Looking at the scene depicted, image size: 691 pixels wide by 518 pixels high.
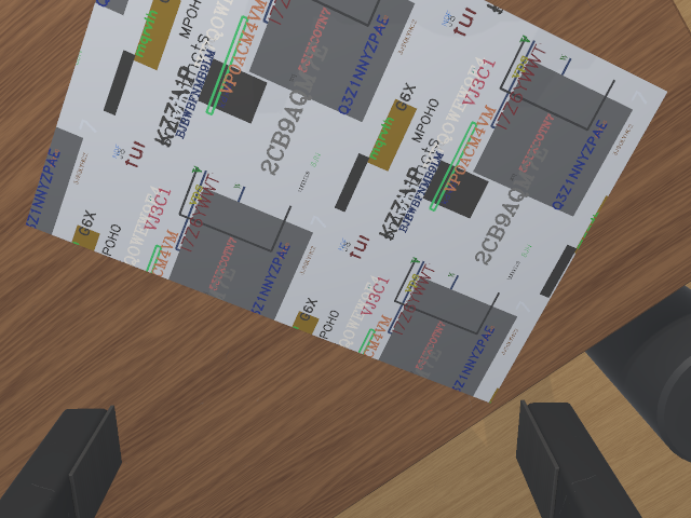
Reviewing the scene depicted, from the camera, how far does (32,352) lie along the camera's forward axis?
399mm

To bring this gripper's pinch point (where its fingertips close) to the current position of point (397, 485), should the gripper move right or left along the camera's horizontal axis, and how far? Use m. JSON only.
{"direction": "right", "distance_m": 0.100}

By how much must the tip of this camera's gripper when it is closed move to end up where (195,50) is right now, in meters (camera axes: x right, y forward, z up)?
(-0.071, 0.167, 0.156)

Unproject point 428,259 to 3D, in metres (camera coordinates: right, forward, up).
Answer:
(0.048, 0.393, 0.000)

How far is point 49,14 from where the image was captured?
0.342 meters

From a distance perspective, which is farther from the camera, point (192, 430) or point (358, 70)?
point (192, 430)

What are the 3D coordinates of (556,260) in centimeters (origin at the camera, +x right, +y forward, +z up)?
(12.5, 39.7, -0.1)

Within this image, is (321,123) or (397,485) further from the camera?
(397,485)

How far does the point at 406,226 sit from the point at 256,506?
212mm

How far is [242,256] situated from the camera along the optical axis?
38.7 centimetres

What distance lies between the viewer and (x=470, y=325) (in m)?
0.407

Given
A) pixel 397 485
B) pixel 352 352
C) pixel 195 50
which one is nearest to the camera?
pixel 195 50

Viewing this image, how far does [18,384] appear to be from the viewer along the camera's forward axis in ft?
1.331

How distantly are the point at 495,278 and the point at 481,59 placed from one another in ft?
0.414

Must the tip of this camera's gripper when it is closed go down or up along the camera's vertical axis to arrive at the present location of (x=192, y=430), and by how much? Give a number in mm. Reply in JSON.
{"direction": "down", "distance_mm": 60}

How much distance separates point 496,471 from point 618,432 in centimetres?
22.3

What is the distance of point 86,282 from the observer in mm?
387

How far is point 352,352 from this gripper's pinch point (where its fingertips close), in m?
0.227

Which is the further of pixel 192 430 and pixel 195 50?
pixel 192 430

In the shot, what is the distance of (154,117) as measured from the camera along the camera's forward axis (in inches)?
14.17

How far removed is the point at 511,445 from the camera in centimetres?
116.9

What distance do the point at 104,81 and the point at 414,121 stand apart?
166 mm

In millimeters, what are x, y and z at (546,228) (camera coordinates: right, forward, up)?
(117, 390, 18)

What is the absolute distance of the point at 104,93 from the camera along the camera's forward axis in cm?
35.5

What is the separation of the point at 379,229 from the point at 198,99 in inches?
4.83

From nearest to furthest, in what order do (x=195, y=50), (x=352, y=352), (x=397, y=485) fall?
(x=195, y=50)
(x=352, y=352)
(x=397, y=485)

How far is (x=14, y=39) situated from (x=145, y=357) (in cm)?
18.9
